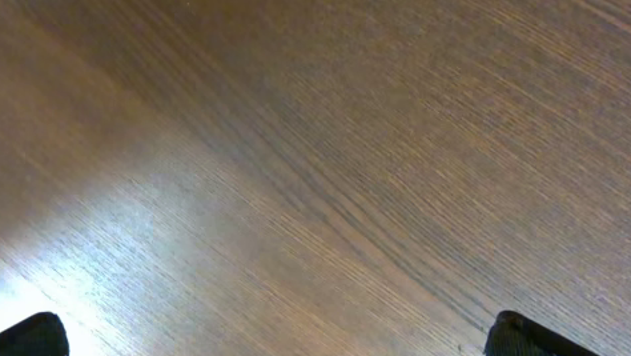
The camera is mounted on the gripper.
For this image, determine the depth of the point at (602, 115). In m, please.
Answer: 0.219 metres
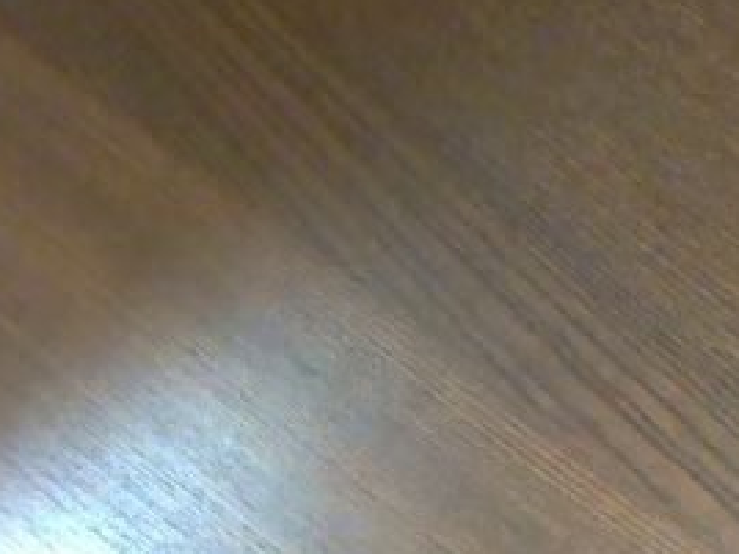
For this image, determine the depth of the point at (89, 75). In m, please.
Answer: 0.321 metres
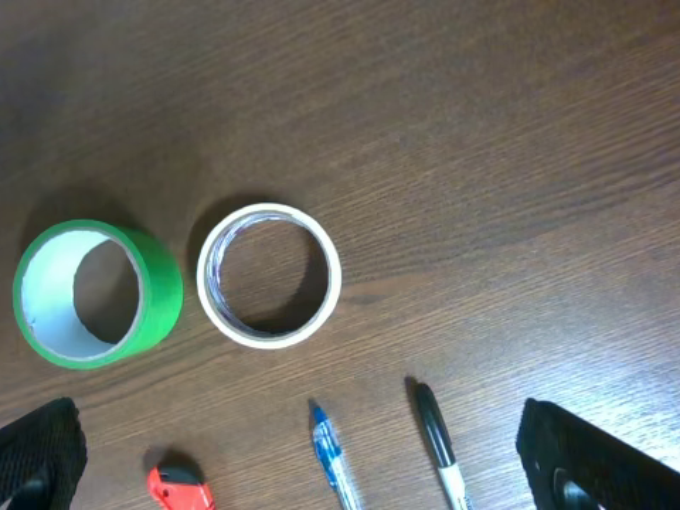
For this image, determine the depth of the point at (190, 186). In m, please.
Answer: 0.315 metres
